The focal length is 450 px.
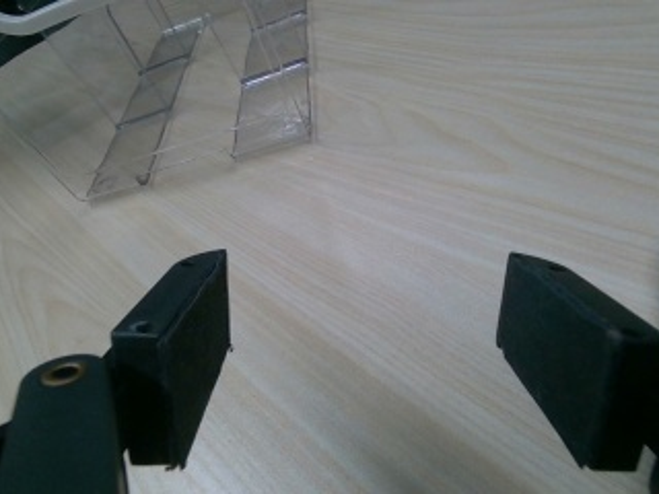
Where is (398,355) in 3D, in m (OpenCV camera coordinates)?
(0.023, 0.036, 0.149)

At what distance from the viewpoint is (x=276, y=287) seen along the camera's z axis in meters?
0.183

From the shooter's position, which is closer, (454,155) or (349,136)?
(454,155)

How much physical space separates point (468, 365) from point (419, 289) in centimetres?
3.3

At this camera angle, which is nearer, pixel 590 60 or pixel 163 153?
pixel 590 60

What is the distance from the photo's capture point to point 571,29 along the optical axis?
23.9 centimetres

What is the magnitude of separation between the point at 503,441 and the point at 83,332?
17.6 cm

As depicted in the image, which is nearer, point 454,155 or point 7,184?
point 454,155

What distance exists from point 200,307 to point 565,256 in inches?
5.06

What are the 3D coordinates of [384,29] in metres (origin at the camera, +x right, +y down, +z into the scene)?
(0.037, -0.146, 0.301)

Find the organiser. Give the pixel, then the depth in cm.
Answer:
(171, 83), 34.4 cm

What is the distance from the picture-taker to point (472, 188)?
187mm

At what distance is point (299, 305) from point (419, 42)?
19.3 centimetres

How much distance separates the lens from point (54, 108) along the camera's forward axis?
1.258ft

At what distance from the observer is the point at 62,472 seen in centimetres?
4.7

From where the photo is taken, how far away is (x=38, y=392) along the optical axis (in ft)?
0.195

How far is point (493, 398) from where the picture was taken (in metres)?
0.132

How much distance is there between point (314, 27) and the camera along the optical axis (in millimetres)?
335
